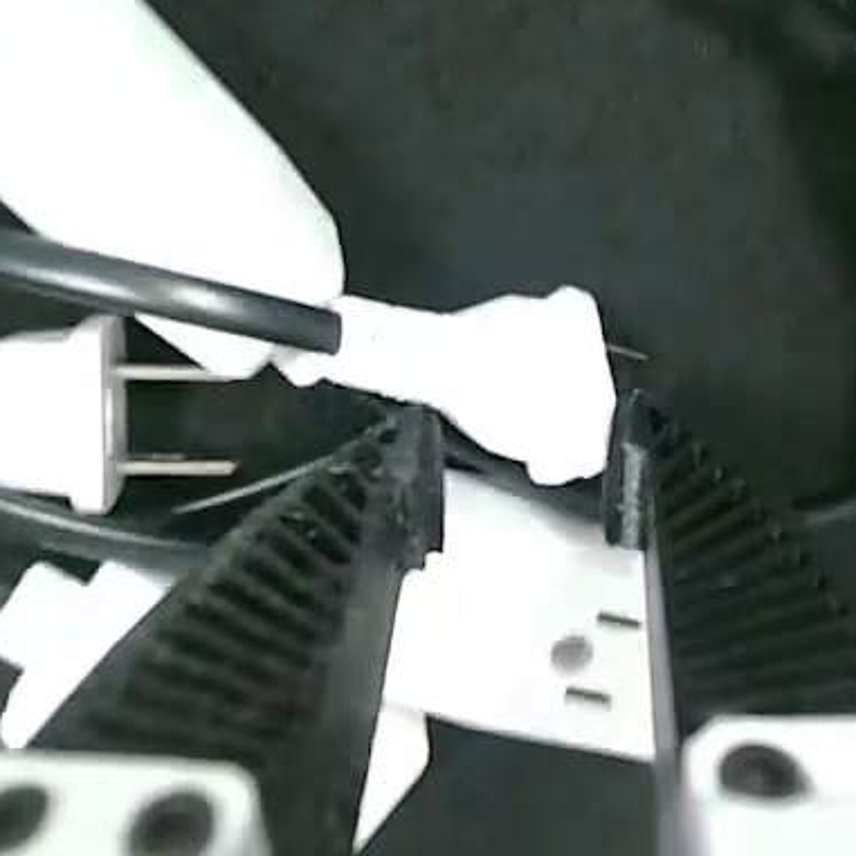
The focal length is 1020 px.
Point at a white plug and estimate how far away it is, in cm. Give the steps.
Location: (23, 407)
Edge pixels: (4, 339), (33, 491)
Apparent size = sqrt((33 - 4)^2 + (491 - 339)^2) = 155 px
Real size: about 2.1 cm
Depth = focal length * real size / apparent size = 1020 * 2.1 / 155 = 13.8 cm
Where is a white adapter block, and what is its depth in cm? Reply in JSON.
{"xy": [23, 57], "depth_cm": 10.7}
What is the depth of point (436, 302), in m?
0.145
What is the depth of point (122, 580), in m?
0.142
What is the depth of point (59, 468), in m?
0.134
